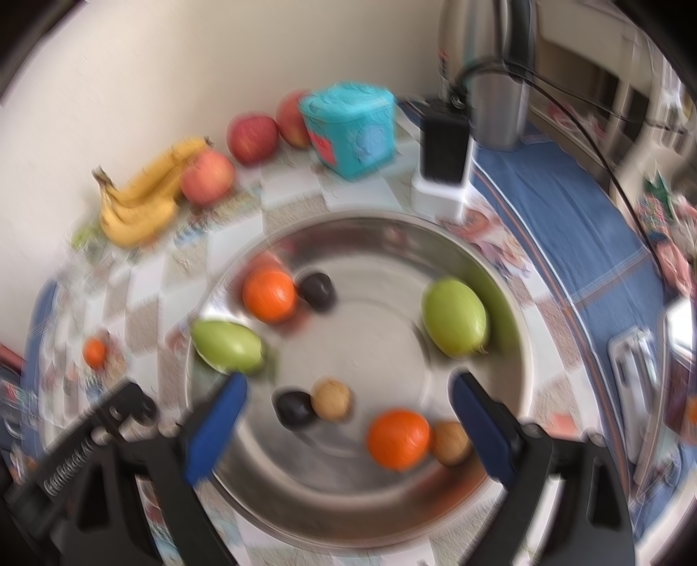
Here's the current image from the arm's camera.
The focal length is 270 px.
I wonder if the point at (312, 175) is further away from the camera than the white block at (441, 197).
yes
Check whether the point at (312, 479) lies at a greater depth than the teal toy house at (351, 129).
no
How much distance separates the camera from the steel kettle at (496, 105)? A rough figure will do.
~224mm
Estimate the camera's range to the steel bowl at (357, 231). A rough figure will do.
~204mm
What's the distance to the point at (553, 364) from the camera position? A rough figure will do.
~150mm
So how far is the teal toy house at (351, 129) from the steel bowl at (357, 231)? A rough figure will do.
~104mm
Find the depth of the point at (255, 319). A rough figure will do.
~207mm
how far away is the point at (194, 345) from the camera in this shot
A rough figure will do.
~174mm
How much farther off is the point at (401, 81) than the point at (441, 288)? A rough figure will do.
~167mm
